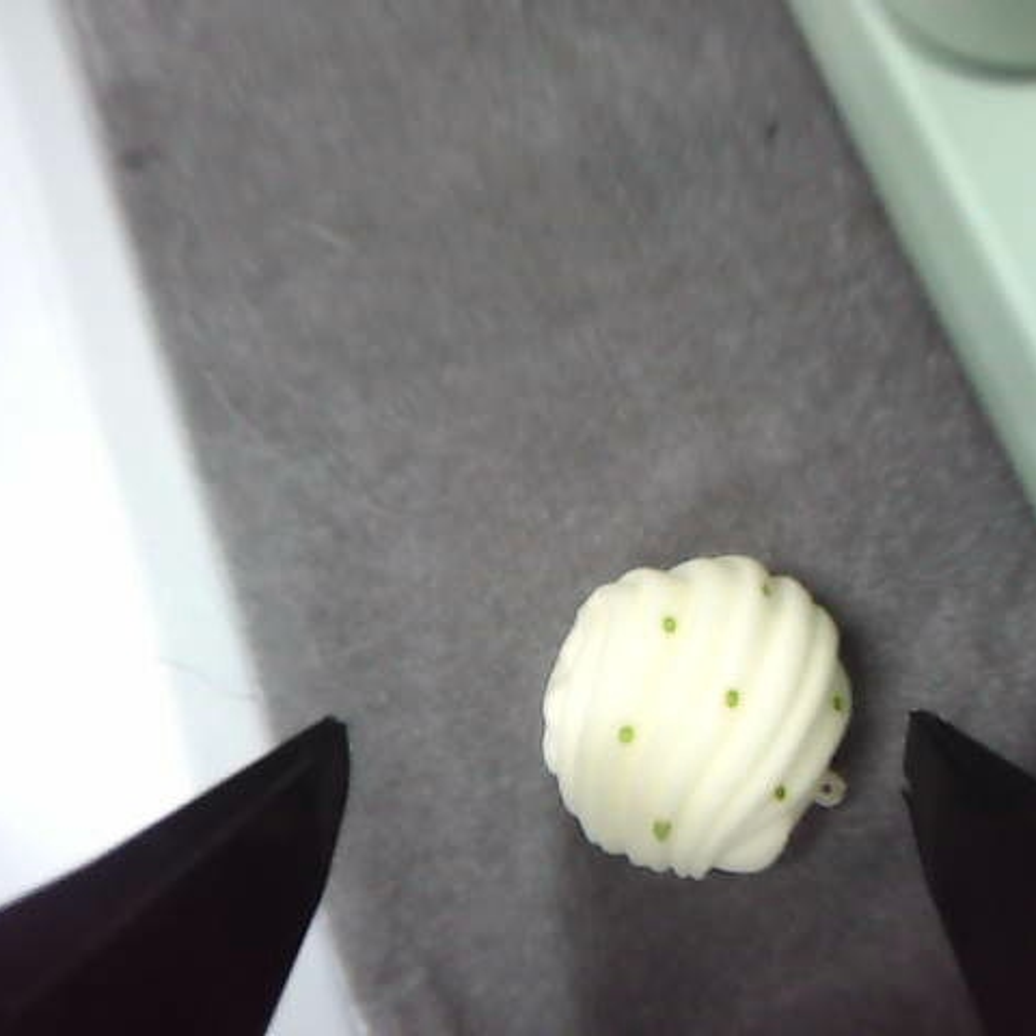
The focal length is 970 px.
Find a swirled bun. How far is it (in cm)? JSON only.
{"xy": [700, 715], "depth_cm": 15.9}
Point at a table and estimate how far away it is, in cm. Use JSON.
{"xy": [482, 324], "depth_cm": 21.0}
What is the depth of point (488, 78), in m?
0.22
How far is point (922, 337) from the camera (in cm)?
20.5
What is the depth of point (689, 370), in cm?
20.6
